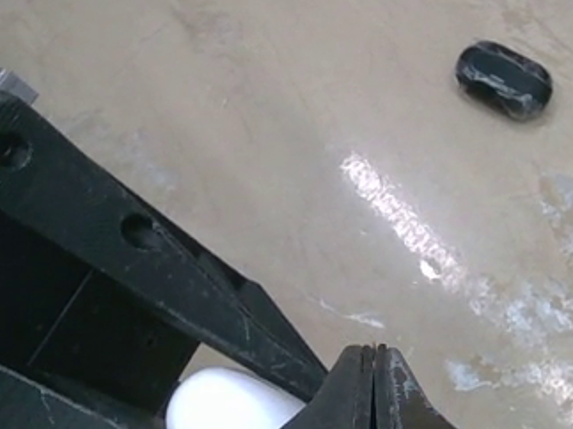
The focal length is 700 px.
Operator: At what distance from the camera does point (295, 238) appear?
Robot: Roughly 47.1 cm from the viewpoint.
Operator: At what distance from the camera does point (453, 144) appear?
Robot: Roughly 46.3 cm from the viewpoint.
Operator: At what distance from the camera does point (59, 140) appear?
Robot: Roughly 16.4 cm from the viewpoint.
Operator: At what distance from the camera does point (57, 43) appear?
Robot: Roughly 58.5 cm from the viewpoint.
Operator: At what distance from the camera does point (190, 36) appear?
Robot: Roughly 55.3 cm from the viewpoint.
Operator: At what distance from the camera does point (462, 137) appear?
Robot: Roughly 46.3 cm from the viewpoint.
